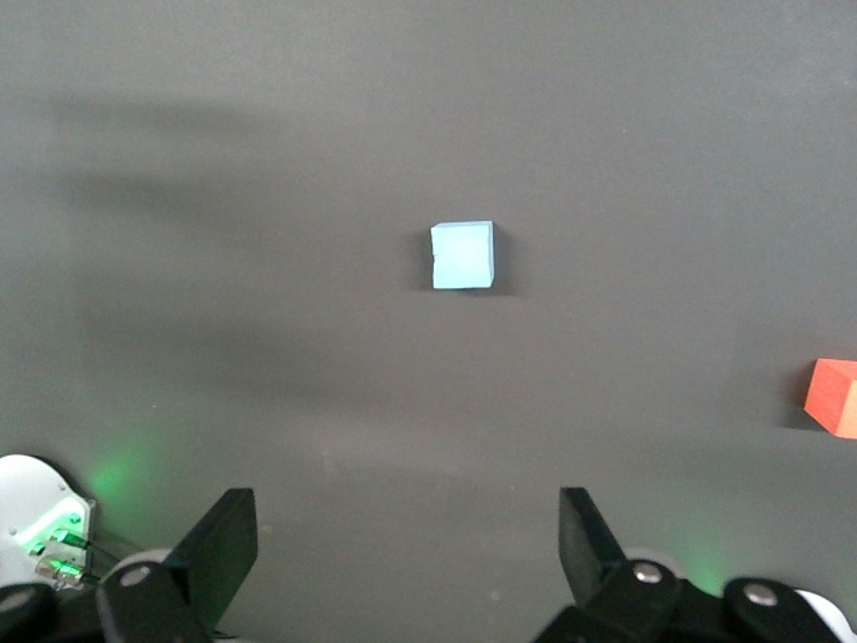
distance from the orange block at column 833, row 397 to the blue block at column 465, row 256 ... 40.3 cm
depth of the blue block at column 465, row 256 ... 52.4 cm
the blue block at column 465, row 256 grasp width ... 6.5 cm
depth to the orange block at column 833, row 397 ... 52.4 cm
